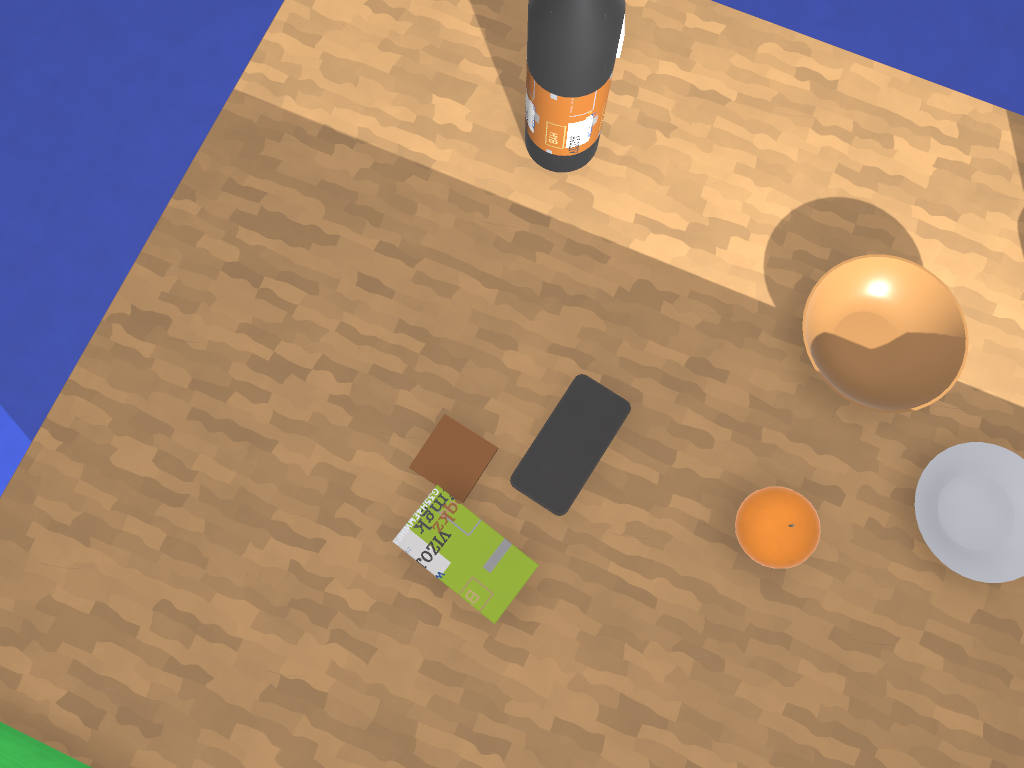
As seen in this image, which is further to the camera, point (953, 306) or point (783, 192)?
point (783, 192)

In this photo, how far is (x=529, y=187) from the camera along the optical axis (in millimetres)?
922

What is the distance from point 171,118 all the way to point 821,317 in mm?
1538

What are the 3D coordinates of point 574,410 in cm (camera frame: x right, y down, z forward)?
(6.8, 2.9, 85.7)

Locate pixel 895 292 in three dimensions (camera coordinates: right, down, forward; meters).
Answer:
(0.427, -0.102, 0.874)

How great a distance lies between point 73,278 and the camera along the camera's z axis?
67.08 inches

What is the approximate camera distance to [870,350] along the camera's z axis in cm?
87.5

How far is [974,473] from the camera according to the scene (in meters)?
0.845

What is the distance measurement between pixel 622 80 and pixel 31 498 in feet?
2.701

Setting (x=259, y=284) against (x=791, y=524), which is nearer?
(x=791, y=524)

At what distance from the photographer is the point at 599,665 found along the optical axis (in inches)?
31.81

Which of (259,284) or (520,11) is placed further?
(520,11)

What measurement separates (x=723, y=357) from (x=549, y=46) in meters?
0.381

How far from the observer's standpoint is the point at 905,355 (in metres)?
0.872

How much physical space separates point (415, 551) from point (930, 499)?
1.785 ft

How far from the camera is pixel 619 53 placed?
94.9cm

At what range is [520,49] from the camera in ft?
3.155
